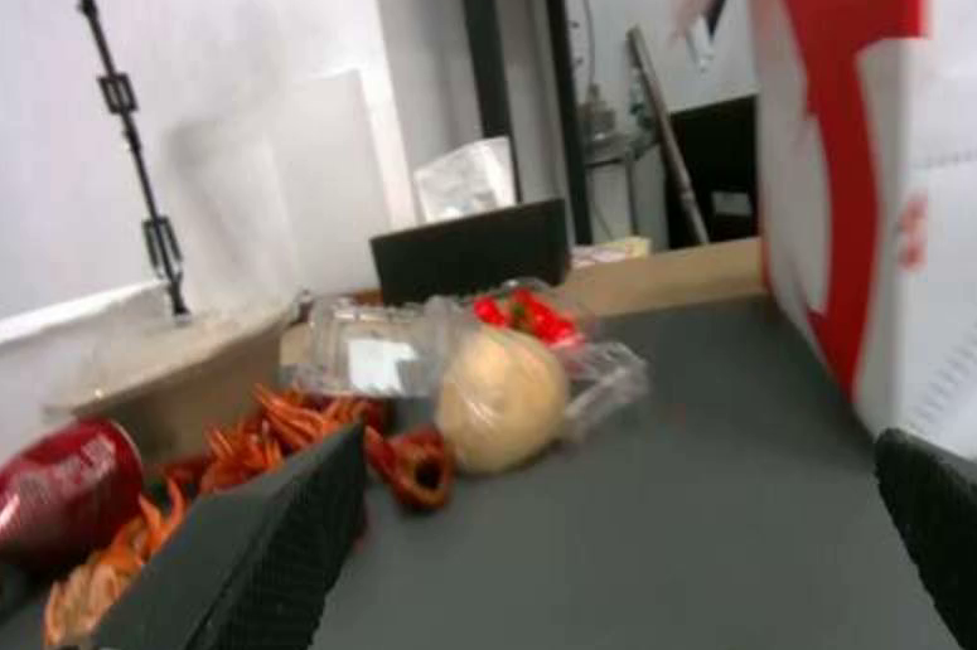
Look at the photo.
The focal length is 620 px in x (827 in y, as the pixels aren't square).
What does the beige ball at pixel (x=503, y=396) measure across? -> 2.7 inches
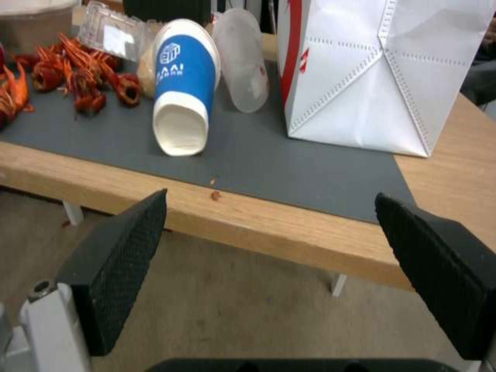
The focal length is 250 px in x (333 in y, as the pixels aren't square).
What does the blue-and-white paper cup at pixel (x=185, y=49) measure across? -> 2.9 inches
